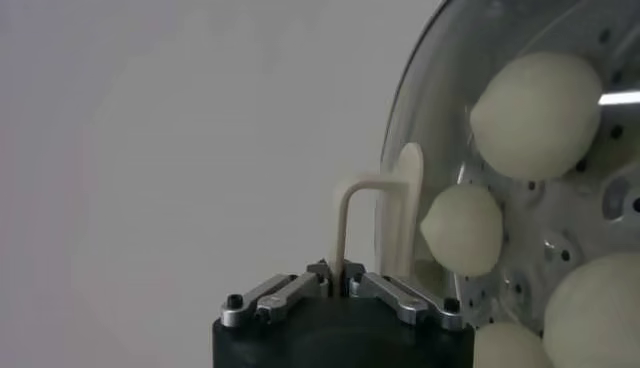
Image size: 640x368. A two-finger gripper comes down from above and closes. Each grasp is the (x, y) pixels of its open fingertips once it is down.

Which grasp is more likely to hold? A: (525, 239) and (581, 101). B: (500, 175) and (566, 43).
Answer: B

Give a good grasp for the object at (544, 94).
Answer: [[535, 47], [536, 189]]

